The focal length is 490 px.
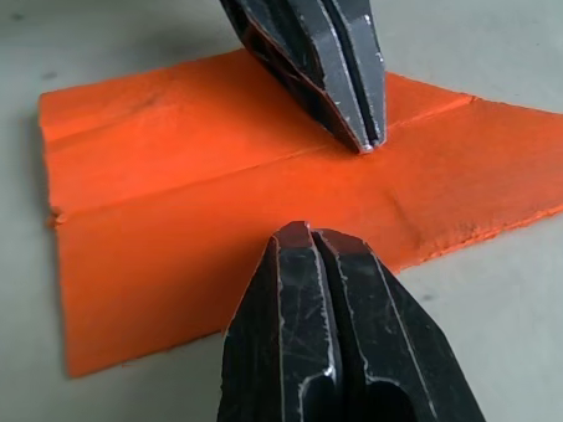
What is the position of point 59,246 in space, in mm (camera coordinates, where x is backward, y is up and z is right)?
(-108, -8, -49)

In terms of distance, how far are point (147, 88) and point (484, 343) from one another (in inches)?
3.97

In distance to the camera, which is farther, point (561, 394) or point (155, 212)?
point (155, 212)

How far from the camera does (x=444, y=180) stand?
117 millimetres

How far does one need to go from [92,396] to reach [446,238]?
0.08 m

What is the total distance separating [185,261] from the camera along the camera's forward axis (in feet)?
0.35

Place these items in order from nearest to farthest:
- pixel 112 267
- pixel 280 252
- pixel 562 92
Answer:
pixel 280 252
pixel 112 267
pixel 562 92

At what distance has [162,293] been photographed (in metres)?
0.10

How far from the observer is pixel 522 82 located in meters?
0.13

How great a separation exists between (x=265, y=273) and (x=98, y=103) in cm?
7.6

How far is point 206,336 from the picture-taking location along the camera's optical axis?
97 millimetres

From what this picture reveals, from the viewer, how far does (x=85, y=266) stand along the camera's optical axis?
0.11 m

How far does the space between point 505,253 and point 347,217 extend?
0.115 ft

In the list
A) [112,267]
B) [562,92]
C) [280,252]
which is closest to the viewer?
[280,252]

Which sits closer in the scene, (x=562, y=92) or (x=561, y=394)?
(x=561, y=394)

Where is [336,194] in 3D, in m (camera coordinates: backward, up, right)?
(-0.115, 0.004, 0.013)

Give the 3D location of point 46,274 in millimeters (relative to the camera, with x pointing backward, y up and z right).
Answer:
(-105, -14, -50)

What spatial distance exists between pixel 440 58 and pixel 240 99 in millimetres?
60

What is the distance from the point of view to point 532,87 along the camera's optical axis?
131 millimetres

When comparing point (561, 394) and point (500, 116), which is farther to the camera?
point (500, 116)

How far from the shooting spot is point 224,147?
0.403ft

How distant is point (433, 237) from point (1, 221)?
9.7cm

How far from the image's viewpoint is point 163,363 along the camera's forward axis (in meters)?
0.09
